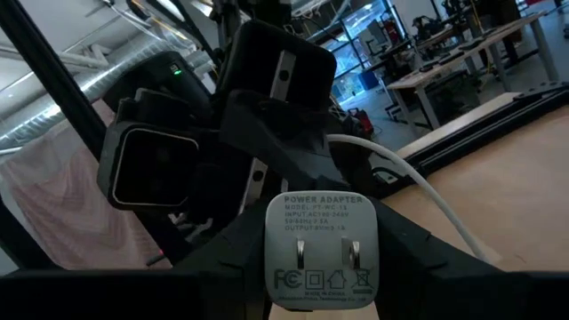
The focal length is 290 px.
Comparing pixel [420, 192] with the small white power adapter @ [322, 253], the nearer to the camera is the small white power adapter @ [322, 253].
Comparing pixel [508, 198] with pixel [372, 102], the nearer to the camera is pixel [508, 198].
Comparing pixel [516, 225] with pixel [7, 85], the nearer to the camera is pixel [516, 225].
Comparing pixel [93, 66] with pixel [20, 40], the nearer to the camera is pixel [20, 40].
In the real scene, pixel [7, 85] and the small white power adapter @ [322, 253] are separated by 4796 mm, point to point.
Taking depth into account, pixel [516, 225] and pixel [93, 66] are 4451 mm apart.
